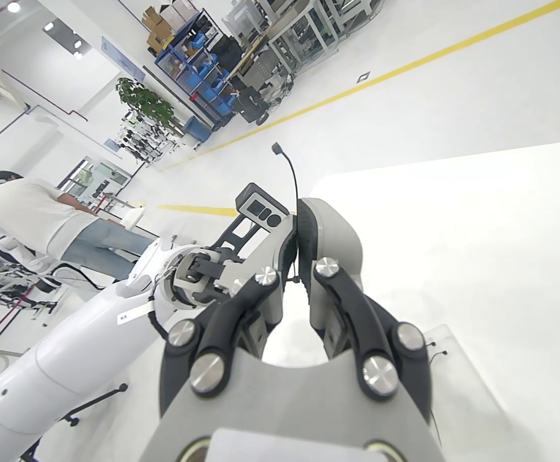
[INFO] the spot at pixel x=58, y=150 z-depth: 554.1 cm
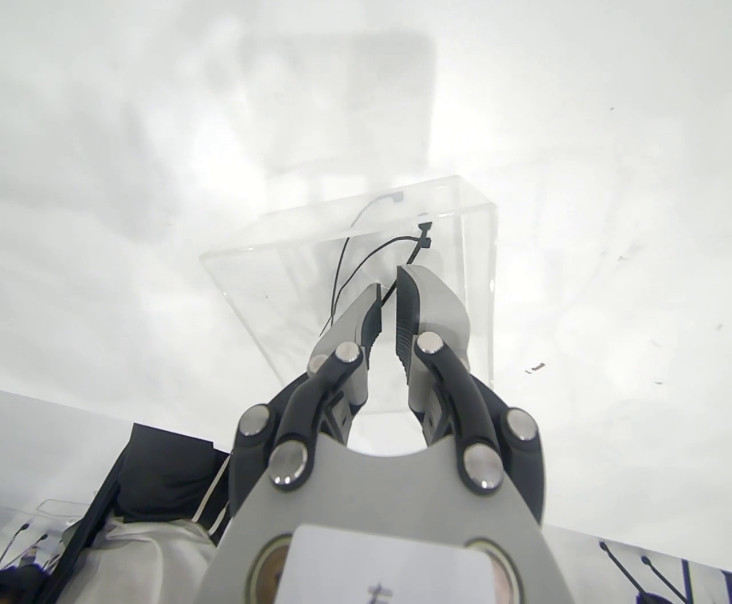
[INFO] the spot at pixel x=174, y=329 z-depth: 16.3 cm
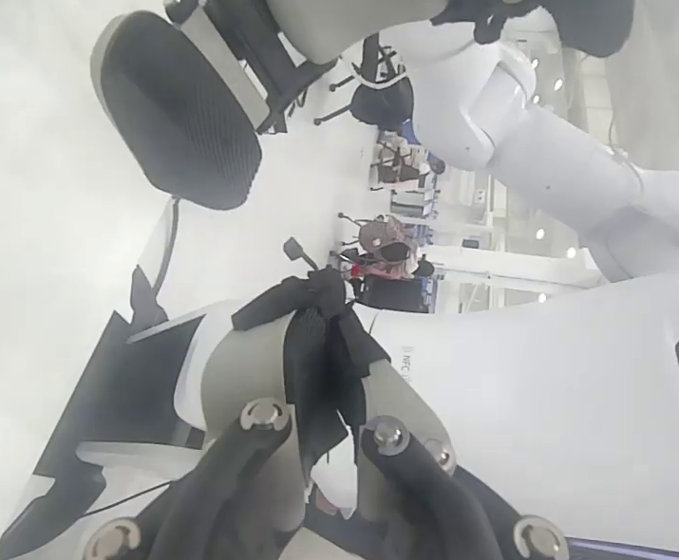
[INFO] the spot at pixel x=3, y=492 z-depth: 27.5 cm
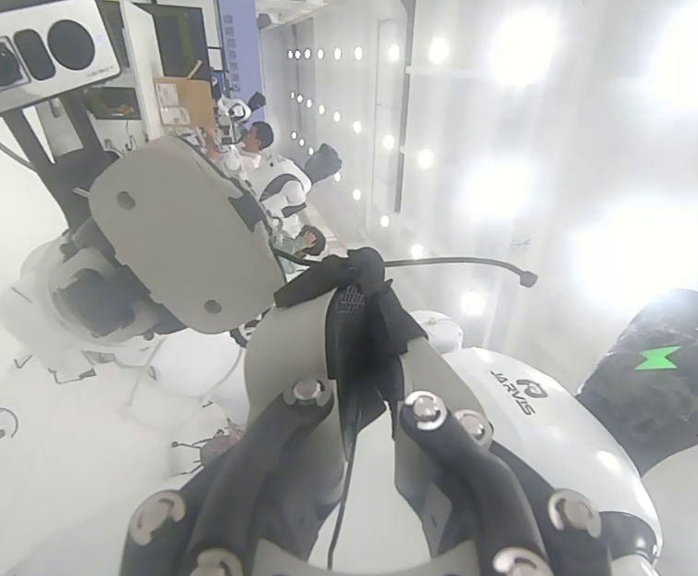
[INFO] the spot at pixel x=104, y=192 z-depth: 14.0 cm
